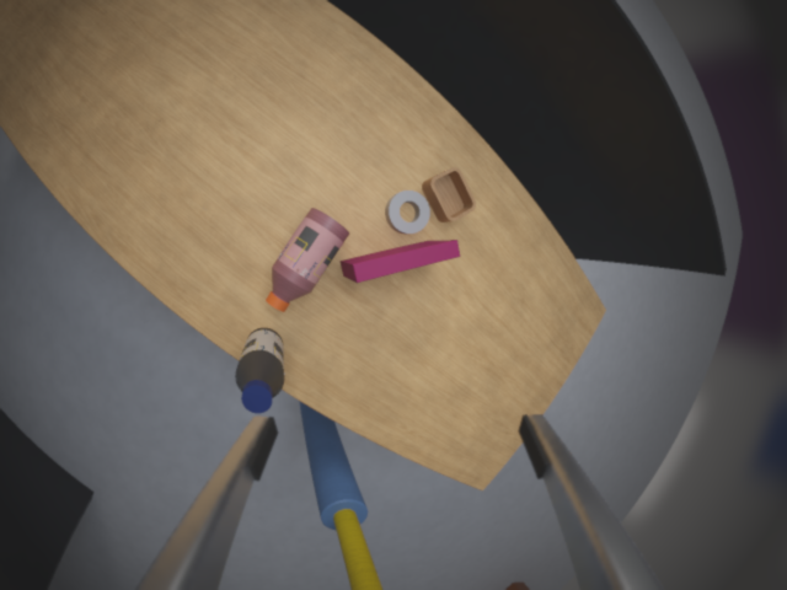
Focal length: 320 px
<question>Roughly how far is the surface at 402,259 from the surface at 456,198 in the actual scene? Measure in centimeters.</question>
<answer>Roughly 17.7 cm</answer>
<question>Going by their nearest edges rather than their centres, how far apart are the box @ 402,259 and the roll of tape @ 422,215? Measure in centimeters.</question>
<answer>Roughly 1.6 cm</answer>
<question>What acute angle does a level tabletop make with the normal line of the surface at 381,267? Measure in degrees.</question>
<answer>Roughly 90°</answer>
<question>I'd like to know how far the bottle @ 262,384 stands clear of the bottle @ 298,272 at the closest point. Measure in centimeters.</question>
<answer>Roughly 3.6 cm</answer>
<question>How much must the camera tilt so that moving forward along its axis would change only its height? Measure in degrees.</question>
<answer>Roughly 21°</answer>
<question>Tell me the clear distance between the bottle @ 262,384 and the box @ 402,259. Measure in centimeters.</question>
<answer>Roughly 12.4 cm</answer>
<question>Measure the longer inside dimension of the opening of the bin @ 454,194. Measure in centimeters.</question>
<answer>Roughly 6.2 cm</answer>
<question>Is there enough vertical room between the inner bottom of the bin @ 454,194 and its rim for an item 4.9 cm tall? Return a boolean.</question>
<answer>False</answer>
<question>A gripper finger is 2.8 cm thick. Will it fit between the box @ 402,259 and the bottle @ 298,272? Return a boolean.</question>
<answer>False</answer>
